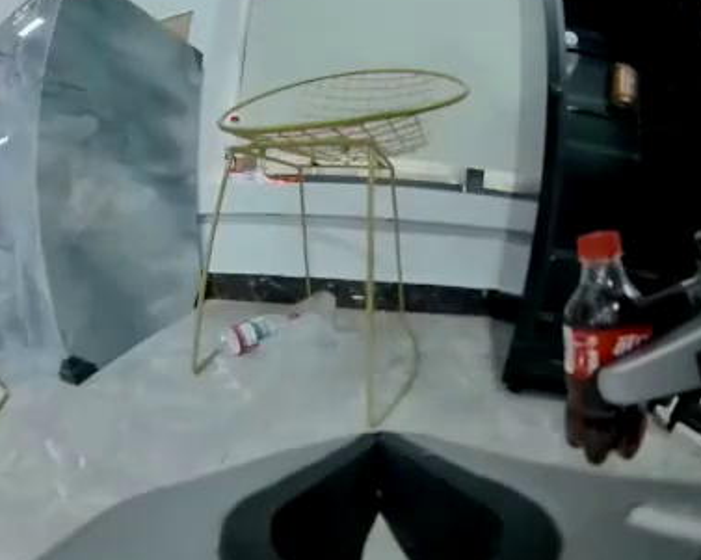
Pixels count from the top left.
1. Depth reading at the point at (361, 280)?
854 mm
2. Depth order question: does the point at (155, 257) come after the point at (512, 77) going away from the camera?
no
3. From the camera, how far is the point at (296, 196)?
803 mm
4. The point at (434, 112) is how far from the camera?
913 mm
5. Camera-to-point at (426, 97) range?
906 mm
6. Along the viewing direction, how far away is the point at (497, 188)?
936 mm
